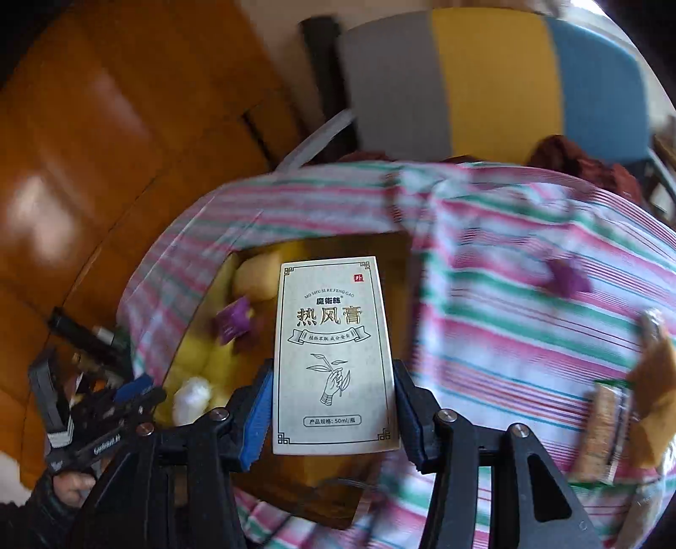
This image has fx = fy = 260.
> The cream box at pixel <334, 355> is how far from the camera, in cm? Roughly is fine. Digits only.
10
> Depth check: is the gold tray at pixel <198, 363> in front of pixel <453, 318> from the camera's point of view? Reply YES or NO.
NO
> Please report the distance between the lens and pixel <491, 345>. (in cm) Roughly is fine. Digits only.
21
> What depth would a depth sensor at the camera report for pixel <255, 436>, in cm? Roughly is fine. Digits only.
8
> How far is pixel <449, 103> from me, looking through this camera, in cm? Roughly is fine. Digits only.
59
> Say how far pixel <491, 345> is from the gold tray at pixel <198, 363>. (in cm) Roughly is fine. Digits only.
36
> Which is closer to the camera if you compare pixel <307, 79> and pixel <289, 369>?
pixel <289, 369>
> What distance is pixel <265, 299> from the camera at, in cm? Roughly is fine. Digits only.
35
